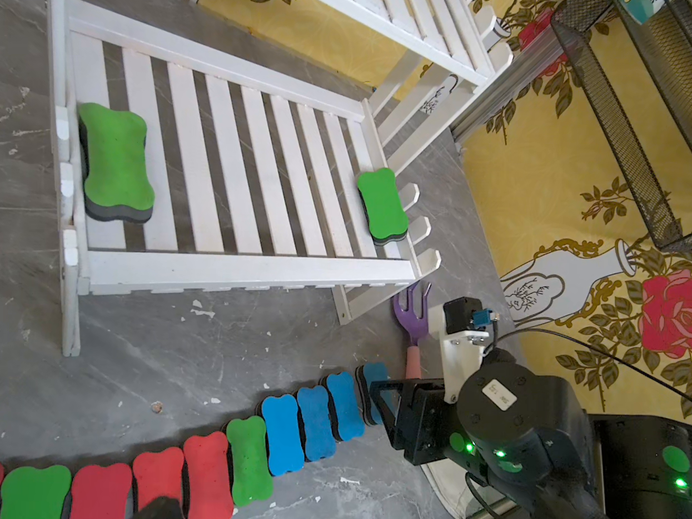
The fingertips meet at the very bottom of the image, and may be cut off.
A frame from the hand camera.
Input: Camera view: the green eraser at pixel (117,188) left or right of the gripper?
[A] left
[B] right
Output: A
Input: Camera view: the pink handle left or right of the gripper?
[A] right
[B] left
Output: A
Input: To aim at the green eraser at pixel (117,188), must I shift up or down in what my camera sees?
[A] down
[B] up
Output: B
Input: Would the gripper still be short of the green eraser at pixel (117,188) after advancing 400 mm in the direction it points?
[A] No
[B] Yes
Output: A
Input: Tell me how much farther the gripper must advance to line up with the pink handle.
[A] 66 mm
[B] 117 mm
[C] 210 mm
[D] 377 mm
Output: D
